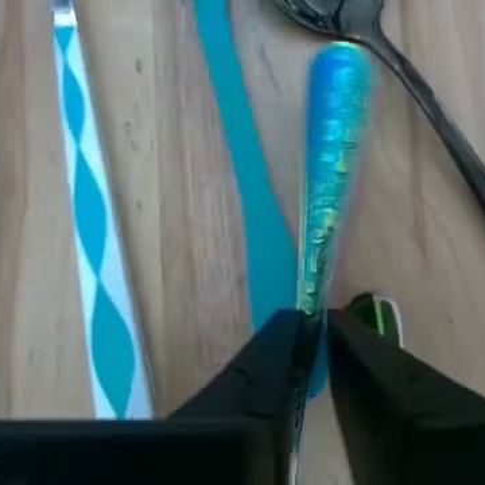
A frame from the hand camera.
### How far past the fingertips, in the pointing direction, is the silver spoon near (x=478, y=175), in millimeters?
17 millimeters

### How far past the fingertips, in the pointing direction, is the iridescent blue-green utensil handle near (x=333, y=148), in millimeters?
20 millimeters

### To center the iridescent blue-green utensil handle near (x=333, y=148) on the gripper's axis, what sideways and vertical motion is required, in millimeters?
right 7 millimeters, up 40 millimeters

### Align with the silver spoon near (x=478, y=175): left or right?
right

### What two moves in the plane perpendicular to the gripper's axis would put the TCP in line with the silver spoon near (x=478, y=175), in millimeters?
right 45 millimeters, up 34 millimeters

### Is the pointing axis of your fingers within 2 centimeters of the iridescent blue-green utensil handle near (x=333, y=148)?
no

